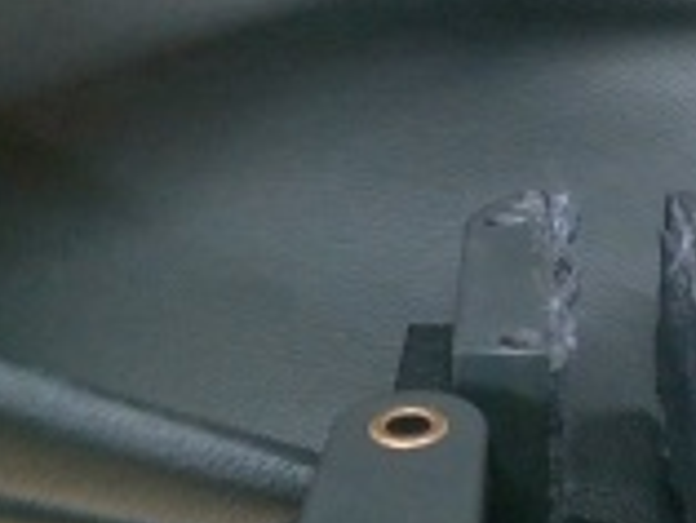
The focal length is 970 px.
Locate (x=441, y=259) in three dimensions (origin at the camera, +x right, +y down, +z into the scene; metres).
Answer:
(0.014, 0.000, 0.143)

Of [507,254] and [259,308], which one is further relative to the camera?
[259,308]

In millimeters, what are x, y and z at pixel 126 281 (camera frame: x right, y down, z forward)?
(-31, 3, 148)

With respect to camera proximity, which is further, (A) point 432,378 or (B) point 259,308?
(B) point 259,308

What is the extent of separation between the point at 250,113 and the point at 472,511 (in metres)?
0.110

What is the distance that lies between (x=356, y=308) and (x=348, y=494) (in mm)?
75

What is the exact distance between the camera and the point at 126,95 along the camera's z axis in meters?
0.165

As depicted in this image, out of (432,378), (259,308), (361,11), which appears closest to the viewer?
(432,378)

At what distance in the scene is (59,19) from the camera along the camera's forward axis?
0.168m

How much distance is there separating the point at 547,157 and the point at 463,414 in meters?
0.087

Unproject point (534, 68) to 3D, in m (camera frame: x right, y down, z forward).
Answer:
(0.032, -0.033, 0.159)

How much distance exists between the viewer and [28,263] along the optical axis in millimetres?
149

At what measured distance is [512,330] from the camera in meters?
0.079

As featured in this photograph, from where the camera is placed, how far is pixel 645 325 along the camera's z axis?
127 mm

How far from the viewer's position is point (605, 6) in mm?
160

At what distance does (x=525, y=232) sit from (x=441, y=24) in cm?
7.6

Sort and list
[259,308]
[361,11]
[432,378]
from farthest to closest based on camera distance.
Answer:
[361,11] → [259,308] → [432,378]

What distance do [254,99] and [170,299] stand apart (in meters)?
0.038

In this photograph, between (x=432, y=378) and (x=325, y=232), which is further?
(x=325, y=232)

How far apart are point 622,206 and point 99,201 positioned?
0.262ft

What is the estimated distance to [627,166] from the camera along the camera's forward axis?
14.8 cm

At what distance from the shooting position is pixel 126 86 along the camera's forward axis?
0.542 feet

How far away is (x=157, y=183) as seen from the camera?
158mm
